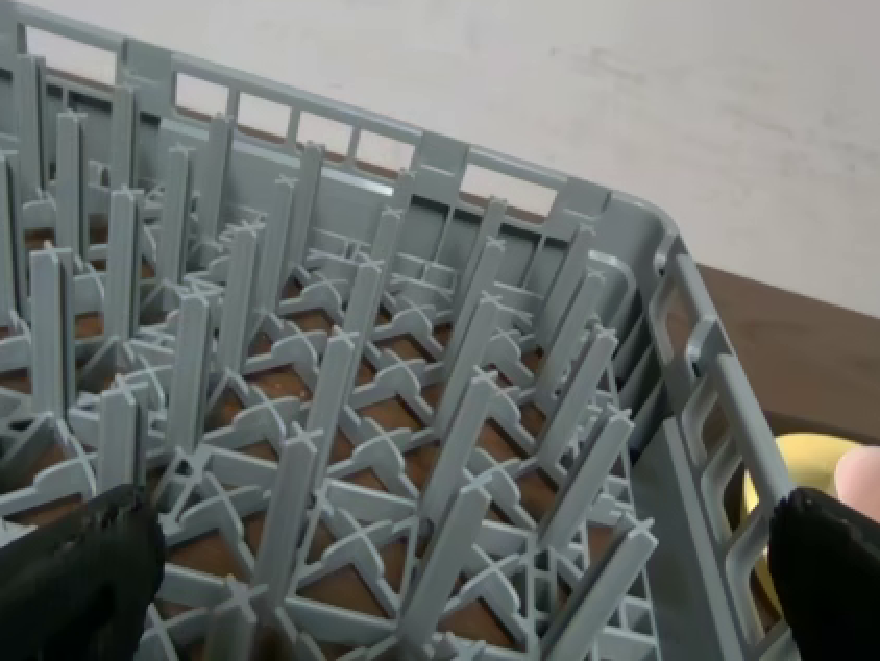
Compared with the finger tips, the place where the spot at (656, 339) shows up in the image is higher.
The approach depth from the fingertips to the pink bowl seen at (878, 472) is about 0.218m.
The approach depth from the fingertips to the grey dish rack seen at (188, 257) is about 0.305m.
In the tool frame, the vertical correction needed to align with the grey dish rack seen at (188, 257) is 0.092m down.
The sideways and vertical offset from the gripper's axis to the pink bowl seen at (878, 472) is 0.232m right and 0.183m down.
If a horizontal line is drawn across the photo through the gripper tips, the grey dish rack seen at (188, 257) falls above it.
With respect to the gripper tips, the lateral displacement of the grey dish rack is 0.164m left.
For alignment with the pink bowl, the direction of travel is right.
